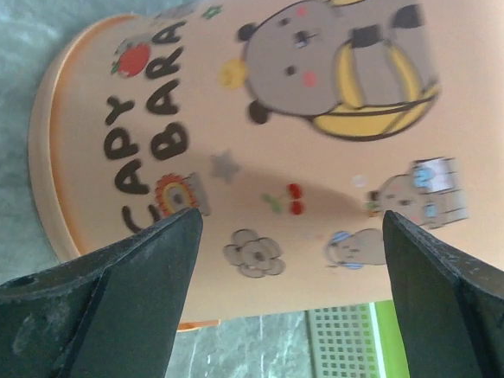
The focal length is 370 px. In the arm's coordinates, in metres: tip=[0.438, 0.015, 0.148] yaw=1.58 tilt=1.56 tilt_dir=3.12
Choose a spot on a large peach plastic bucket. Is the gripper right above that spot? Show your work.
Large peach plastic bucket: at (323, 99)
Going straight down, the gripper lands at: (237, 227)
Offset right in the picture ≈ -0.020 m, after correcting for the viewing angle (in raw pixels, the point is right of the landing spot)
Offset up in the picture ≈ 0.038 m
Picture right, in the arm's axes = (cos(yaw), sin(yaw)) = (cos(1.58), sin(1.58)) = (-0.009, 1.000)
Picture up, in the arm's axes = (-sin(yaw), cos(yaw)) = (-1.000, -0.009)
Move = offset right × picture right + offset up × picture up = -0.020 × (-0.009, 1.000) + 0.038 × (-1.000, -0.009) = (-0.038, -0.020) m
New position = tip + move = (0.438, 0.015) + (-0.038, -0.020) = (0.400, -0.005) m
Distance to move = √((-0.038)² + (-0.020)²) = 0.043 m
Lined up (within 0.02 m)? 0.043 ≥ 0.02, so no
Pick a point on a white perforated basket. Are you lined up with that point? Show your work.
White perforated basket: at (343, 326)
Going straight down, the gripper lands at: (237, 227)
Offset right in the picture ≈ 0.369 m
Offset up in the picture ≈ 0.058 m, after correcting for the viewing angle (in raw pixels, the point is below the landing spot)
Picture right, in the arm's axes = (cos(yaw), sin(yaw)) = (cos(1.58), sin(1.58)) = (-0.009, 1.000)
Picture up, in the arm's axes = (-sin(yaw), cos(yaw)) = (-1.000, -0.009)
Move = offset right × picture right + offset up × picture up = 0.369 × (-0.009, 1.000) + 0.058 × (-1.000, -0.009) = (-0.061, 0.368) m
New position = tip + move = (0.438, 0.015) + (-0.061, 0.368) = (0.377, 0.383) m
Distance to move = √((-0.061)² + 0.368²) = 0.373 m
Lined up (within 0.02 m)? 0.373 ≥ 0.02, so no
